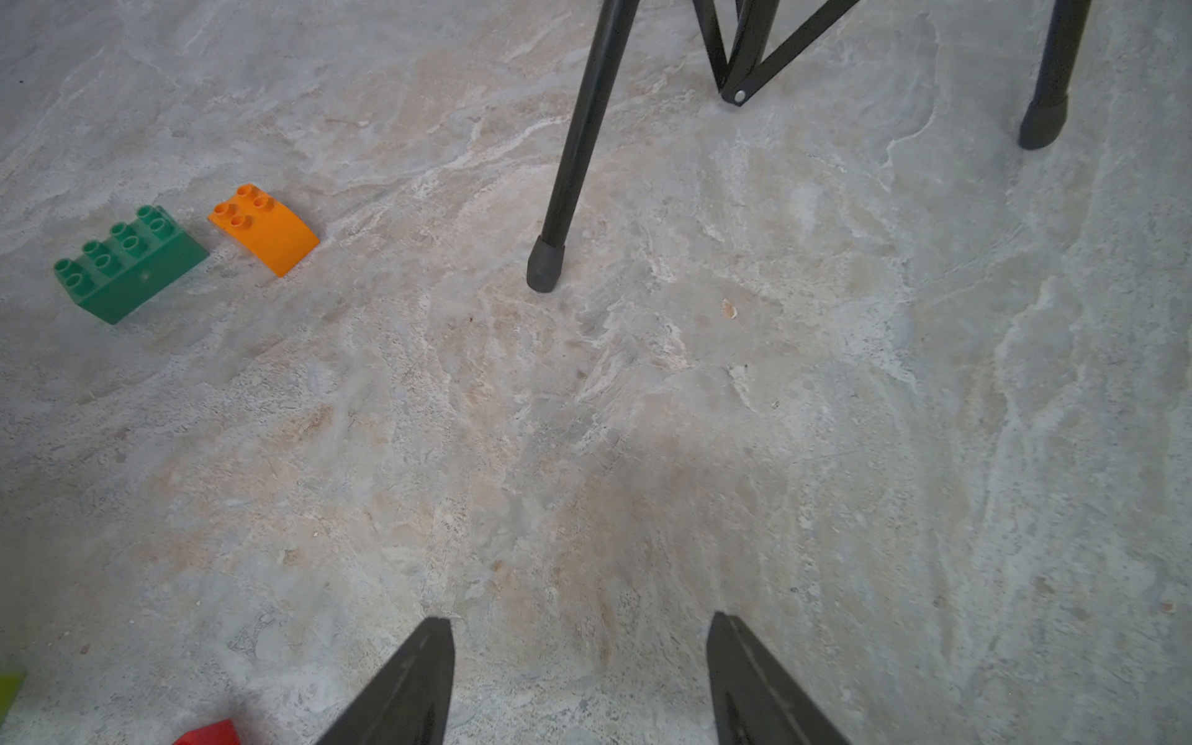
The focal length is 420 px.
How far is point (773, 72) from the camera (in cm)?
25.0
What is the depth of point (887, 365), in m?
0.208
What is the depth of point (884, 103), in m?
0.280
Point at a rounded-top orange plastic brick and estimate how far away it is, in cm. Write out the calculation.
Position in the image: (264, 229)
Edge pixels: (229, 198), (302, 257)
Span in the image = √((302 - 229)² + (257 - 198)²) = 94 px
Real span ≈ 5.5 cm
Distance = focal length × real span / span in the image = 420 × 5.5 / 94 = 24.6 cm
